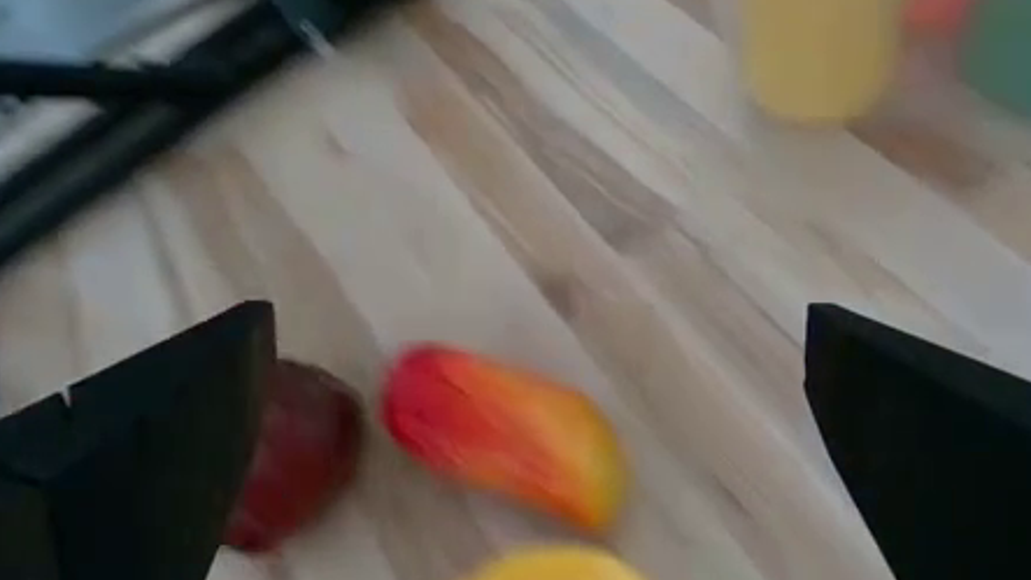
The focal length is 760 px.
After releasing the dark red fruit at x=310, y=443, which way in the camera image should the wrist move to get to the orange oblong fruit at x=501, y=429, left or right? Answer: Right
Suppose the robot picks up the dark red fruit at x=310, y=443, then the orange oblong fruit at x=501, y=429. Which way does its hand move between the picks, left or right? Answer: Right
